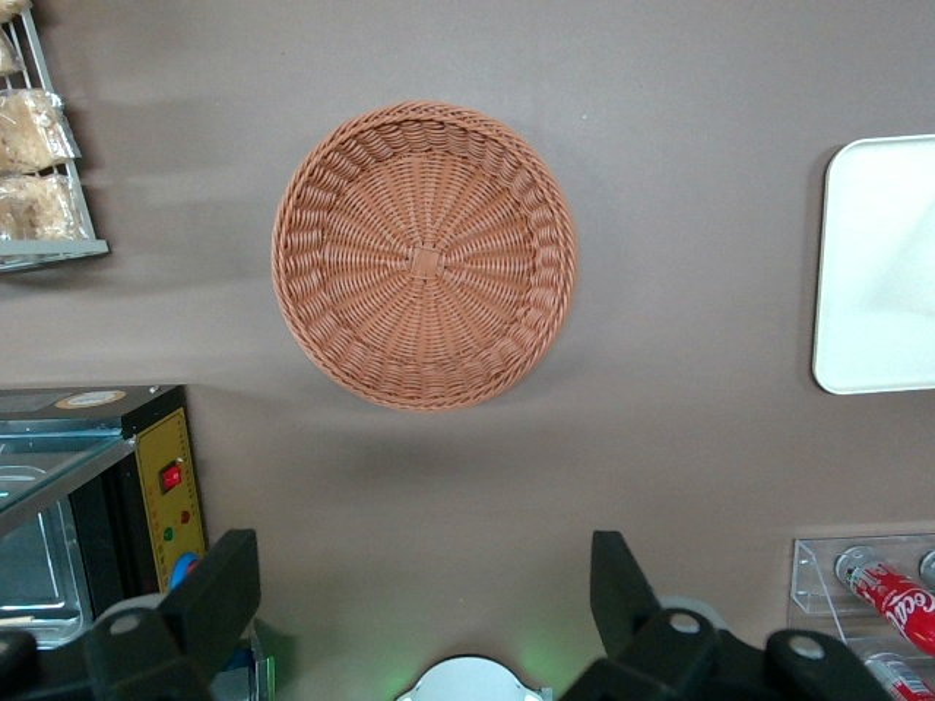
From the hand's current position, the basket near (x=422, y=256) is to the left.
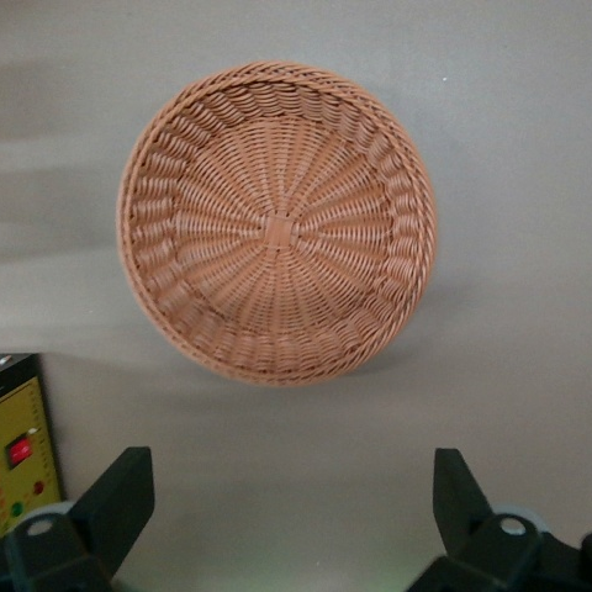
From the hand's current position, the basket near (x=278, y=222) is to the left.
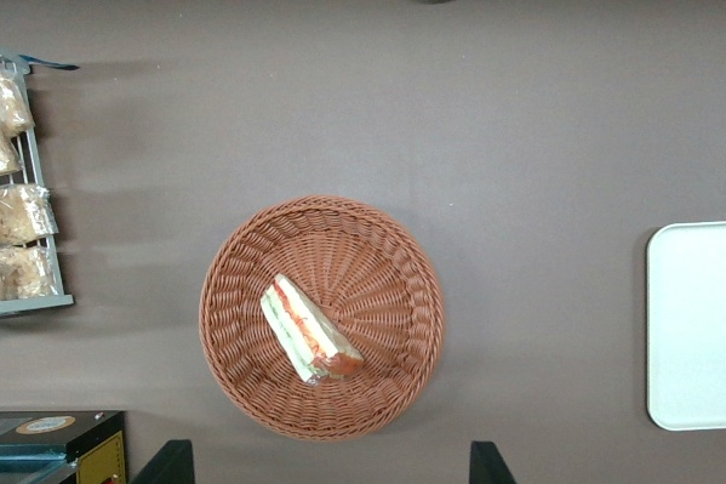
From the hand's current position, the wrapped sandwich is to the left.
